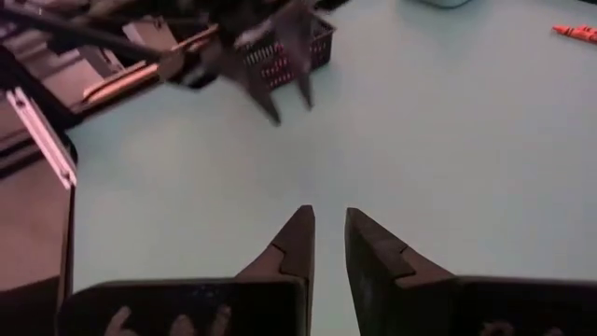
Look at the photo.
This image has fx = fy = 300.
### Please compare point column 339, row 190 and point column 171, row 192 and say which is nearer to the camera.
point column 339, row 190

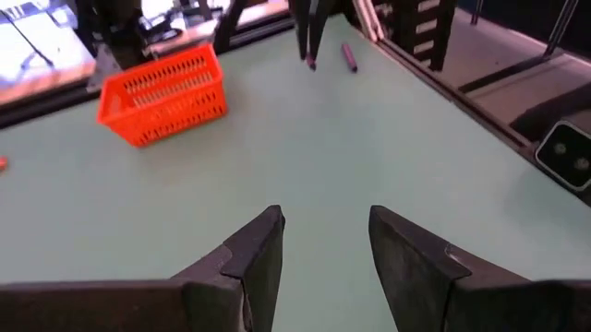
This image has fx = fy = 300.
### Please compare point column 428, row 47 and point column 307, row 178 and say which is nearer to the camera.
point column 307, row 178

